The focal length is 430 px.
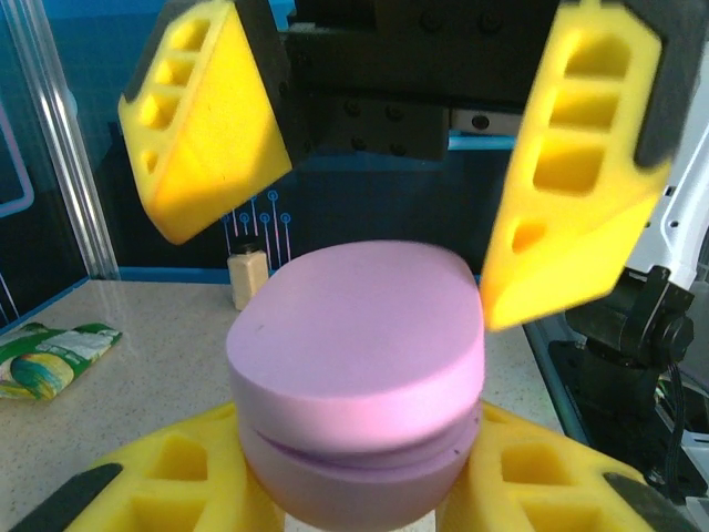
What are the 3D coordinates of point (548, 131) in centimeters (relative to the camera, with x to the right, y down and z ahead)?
(3.5, -2.4, 7.7)

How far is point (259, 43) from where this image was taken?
127 mm

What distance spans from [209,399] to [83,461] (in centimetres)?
12.0

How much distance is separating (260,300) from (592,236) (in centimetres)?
5.7

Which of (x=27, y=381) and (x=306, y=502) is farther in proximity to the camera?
(x=27, y=381)

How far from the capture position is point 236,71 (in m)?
0.120

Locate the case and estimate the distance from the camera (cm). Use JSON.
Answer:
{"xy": [357, 365], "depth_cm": 5.6}

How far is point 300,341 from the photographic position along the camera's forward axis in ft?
0.205

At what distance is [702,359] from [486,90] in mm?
523

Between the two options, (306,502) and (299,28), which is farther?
(299,28)

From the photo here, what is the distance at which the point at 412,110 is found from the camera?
0.460ft

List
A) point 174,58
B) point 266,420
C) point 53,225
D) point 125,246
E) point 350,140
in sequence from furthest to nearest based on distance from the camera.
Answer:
point 125,246 → point 53,225 → point 350,140 → point 174,58 → point 266,420

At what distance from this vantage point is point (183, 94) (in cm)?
10.9

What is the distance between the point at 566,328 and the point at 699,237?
0.234m

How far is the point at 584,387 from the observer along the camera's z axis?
0.408 meters

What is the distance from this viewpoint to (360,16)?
13.6 cm

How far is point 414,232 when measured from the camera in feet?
2.317

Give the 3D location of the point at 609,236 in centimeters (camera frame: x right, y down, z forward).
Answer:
(4.3, -0.5, 7.3)
